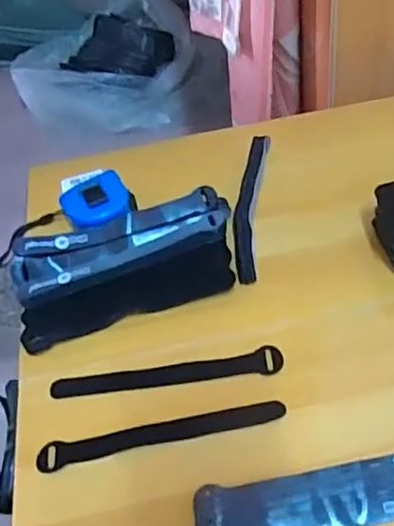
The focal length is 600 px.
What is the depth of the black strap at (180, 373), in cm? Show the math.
Edge pixels: (51, 385), (284, 358)
Real size ≈ 20.3 cm
Size in pixels = √((284 - 51)² + (385 - 358)²) = 235 px
Distance from the camera = focal length × real size / size in pixels = 600 × 20.3 / 235 = 51.8 cm
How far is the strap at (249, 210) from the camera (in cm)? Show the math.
Edge pixels: (256, 136), (241, 284)
Real size ≈ 15.6 cm
Size in pixels = √((256 - 241)² + (284 - 136)²) = 149 px
Distance from the camera = focal length × real size / size in pixels = 600 × 15.6 / 149 = 62.8 cm
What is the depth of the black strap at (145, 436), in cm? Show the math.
Edge pixels: (35, 461), (284, 404)
Real size ≈ 20.7 cm
Size in pixels = √((284 - 35)² + (461 - 404)²) = 255 px
Distance from the camera = focal length × real size / size in pixels = 600 × 20.7 / 255 = 48.7 cm
